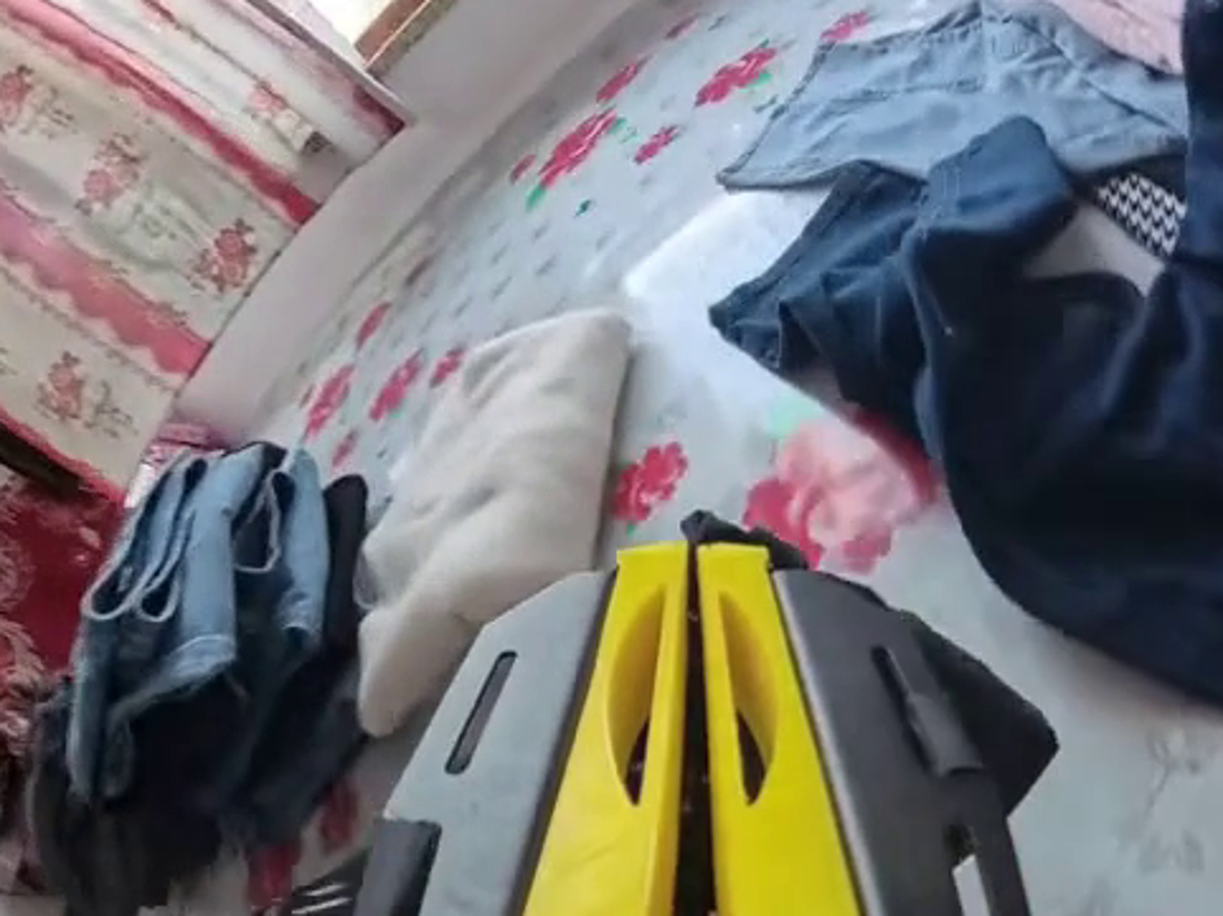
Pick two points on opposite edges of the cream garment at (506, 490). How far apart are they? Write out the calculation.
Real size: about 43.8 cm
Edges: (405, 721), (585, 312)
Size in pixels = sqrt((585 - 405)^2 + (721 - 312)^2) = 447 px
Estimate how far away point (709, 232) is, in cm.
75.4
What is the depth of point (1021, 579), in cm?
33.1
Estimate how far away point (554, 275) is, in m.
0.970
